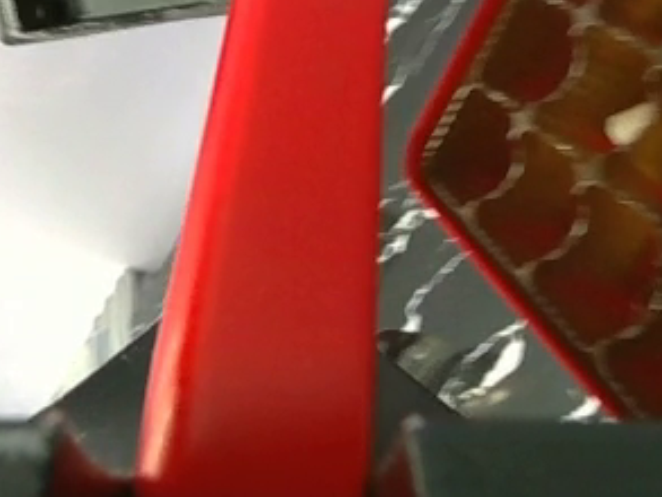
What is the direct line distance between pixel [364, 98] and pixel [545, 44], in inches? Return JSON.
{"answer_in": 11.4}

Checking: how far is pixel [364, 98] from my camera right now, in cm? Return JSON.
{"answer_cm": 7.9}

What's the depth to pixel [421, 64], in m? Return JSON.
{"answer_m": 0.491}

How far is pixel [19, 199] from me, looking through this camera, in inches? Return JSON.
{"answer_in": 30.5}

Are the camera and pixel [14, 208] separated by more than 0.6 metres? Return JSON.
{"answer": true}

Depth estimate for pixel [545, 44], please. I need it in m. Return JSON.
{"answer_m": 0.348}

